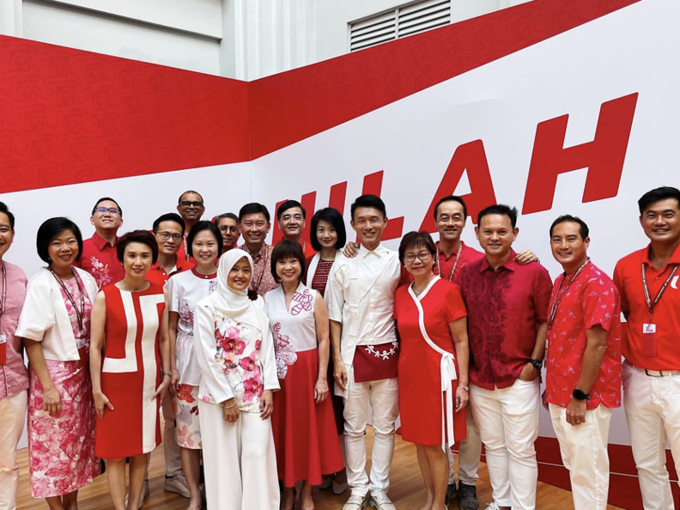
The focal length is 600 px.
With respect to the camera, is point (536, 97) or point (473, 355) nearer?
point (473, 355)

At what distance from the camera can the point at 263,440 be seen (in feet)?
8.75

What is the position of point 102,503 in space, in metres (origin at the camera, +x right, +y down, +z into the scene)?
(-1.26, 1.32, 3.19)

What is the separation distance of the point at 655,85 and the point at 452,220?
119 cm

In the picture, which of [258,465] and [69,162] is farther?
[69,162]

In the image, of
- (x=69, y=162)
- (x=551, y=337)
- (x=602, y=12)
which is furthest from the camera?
(x=69, y=162)

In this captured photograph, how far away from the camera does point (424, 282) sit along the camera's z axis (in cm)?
276

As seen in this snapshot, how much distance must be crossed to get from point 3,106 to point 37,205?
67 centimetres

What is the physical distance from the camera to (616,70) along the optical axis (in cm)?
309

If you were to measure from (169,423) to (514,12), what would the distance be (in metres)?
3.03

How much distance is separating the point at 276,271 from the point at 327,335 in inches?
15.6

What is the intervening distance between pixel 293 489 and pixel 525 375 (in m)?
1.29

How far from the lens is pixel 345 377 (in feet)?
9.60

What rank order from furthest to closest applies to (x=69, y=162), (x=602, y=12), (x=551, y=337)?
(x=69, y=162), (x=602, y=12), (x=551, y=337)

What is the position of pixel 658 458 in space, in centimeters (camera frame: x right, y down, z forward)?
(133, 85, 256)

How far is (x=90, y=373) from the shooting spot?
8.85 ft

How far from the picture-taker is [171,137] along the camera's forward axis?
4818mm

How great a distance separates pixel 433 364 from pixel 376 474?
2.33 ft

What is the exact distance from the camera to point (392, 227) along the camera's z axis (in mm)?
4221

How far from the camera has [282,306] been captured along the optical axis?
9.33 feet

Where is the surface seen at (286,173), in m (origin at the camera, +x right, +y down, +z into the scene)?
(-0.44, -0.67, 4.99)

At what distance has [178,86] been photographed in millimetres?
4864
